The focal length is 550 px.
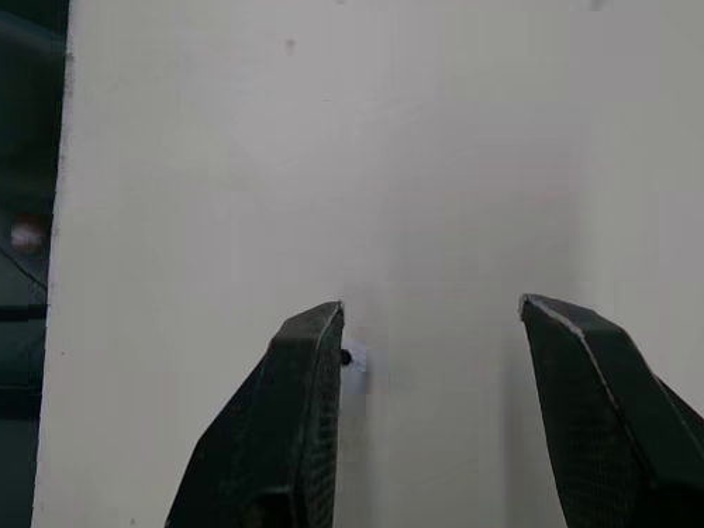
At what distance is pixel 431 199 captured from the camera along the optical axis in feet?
0.411

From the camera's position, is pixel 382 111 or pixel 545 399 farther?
pixel 382 111

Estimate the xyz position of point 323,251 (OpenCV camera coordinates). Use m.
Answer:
(-0.006, -0.003, 0.126)

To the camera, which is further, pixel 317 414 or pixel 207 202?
pixel 207 202

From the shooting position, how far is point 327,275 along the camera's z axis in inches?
4.94

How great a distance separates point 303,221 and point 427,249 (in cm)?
2.9

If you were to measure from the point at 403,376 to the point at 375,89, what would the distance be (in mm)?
66

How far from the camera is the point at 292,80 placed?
0.129m

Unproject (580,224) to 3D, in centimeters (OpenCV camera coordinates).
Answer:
(5.3, -0.9, 12.4)

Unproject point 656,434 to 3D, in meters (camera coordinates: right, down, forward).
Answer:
(0.034, 0.019, 0.059)

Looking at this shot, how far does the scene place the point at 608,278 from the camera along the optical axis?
0.404 ft

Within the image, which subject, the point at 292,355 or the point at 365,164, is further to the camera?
the point at 365,164

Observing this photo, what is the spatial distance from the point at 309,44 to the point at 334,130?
0.021 meters

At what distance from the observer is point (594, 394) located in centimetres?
6.7

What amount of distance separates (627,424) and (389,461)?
6.5 centimetres

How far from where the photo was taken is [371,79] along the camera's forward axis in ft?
0.419

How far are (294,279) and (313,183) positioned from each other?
2.2cm

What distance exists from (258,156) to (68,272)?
0.167ft

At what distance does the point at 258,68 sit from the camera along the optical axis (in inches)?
5.10

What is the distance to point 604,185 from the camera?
12.4 cm

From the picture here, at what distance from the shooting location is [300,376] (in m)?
0.072
